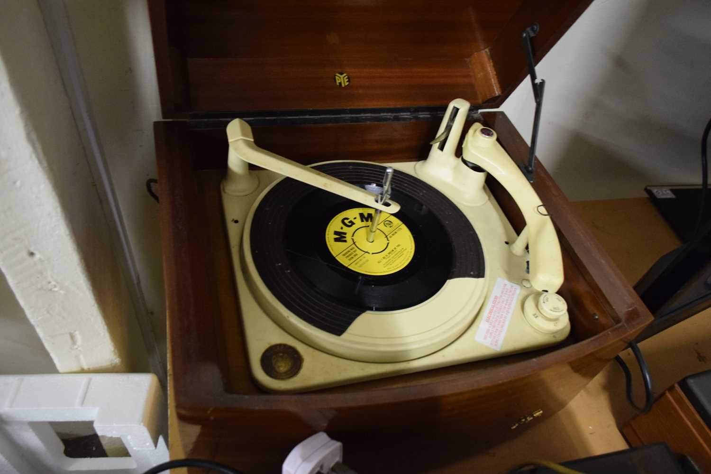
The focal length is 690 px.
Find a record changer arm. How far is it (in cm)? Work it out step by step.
Position in the image: (284, 167)
Opposite edges: (228, 153), (399, 209)
Size in the image = √((399 - 228)² + (209 - 153)²) = 180 px
Actual size ≈ 17.2 cm
Distance = focal length × actual size / size in the image = 690 × 17.2 / 180 = 65.9 cm
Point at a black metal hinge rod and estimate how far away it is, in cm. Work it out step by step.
Position in the image: (537, 98)
Opposite edges: (533, 24), (533, 181)
Size in the image = 181 - 24 = 157 px
Actual size ≈ 16.6 cm
Distance = focal length × actual size / size in the image = 690 × 16.6 / 157 = 73.0 cm
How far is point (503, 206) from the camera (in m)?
0.806
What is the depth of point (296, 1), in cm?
68.3
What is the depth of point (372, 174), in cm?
77.4
